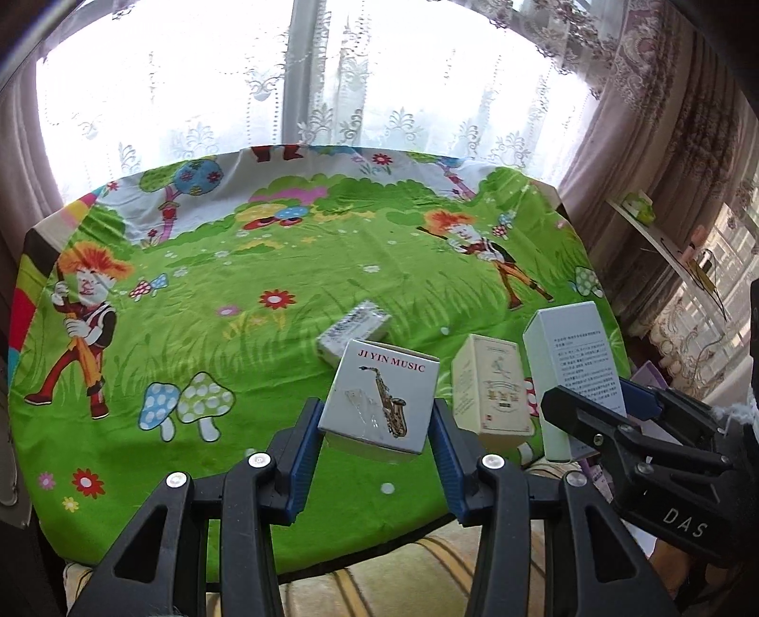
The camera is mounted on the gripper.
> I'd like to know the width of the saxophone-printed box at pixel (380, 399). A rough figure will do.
Approximately 4 cm
